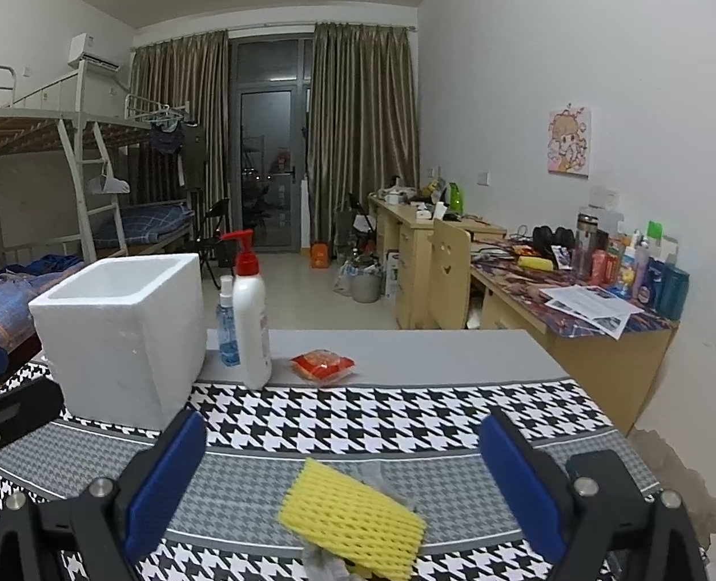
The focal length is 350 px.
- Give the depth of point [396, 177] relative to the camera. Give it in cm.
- 355.9 cm
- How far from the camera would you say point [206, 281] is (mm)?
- 3092 mm
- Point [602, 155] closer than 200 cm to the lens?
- yes
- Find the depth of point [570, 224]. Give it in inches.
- 51.4 in
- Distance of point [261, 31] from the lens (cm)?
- 307.7 cm
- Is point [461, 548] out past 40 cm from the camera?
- no
